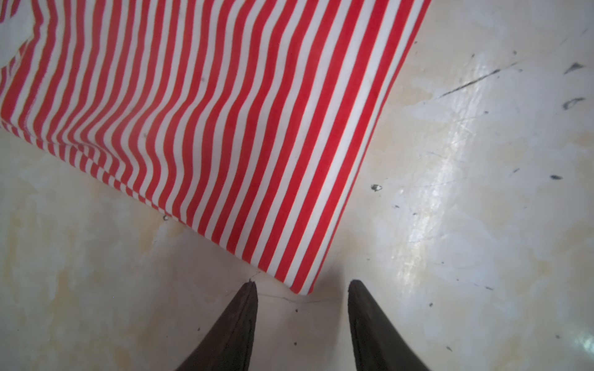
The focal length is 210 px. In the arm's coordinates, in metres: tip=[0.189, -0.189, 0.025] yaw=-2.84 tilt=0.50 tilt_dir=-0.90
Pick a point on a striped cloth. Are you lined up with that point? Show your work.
Striped cloth: pixel (213, 104)
Spot straight below the gripper: (304, 281)
Gap right in the picture ~ -0.051 m
Gap up in the picture ~ 0.090 m
Picture right, in the arm's axes = (cos(yaw), sin(yaw)) = (cos(-2.84), sin(-2.84)) = (-0.955, -0.297)
Picture up, in the arm's axes = (-sin(yaw), cos(yaw)) = (0.297, -0.955)
Move = gap right * picture right + gap up * picture up = -0.051 * (-0.955, -0.297) + 0.090 * (0.297, -0.955) = (0.075, -0.071) m
Target = tip + move = (0.189, -0.189) + (0.075, -0.071) = (0.264, -0.260) m
Length of the move = sqrt(0.075**2 + (-0.071)**2) = 0.103 m
Lined up (within 0.02 m)? 0.103 >= 0.02, so no
